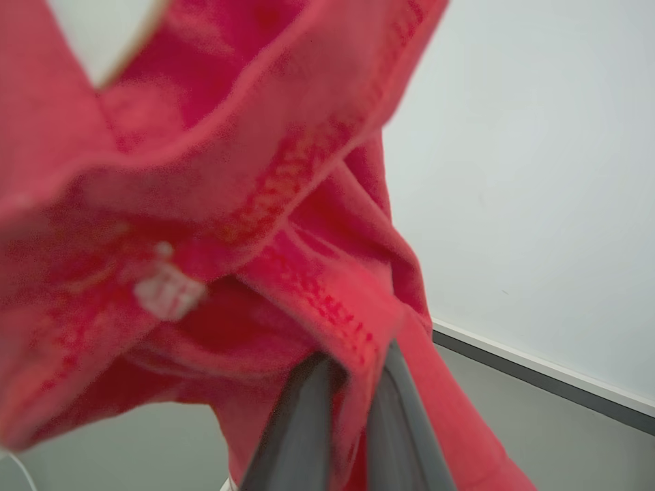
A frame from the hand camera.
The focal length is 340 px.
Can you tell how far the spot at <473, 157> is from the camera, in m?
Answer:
Approx. 0.587 m
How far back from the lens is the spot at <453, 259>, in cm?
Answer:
Approx. 68.8 cm
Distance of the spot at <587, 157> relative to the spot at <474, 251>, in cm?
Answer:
Approx. 24.7 cm
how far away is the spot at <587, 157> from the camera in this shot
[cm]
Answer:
Approx. 47.1 cm
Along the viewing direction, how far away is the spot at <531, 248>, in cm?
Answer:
Approx. 57.2 cm
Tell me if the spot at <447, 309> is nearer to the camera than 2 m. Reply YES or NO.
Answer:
YES
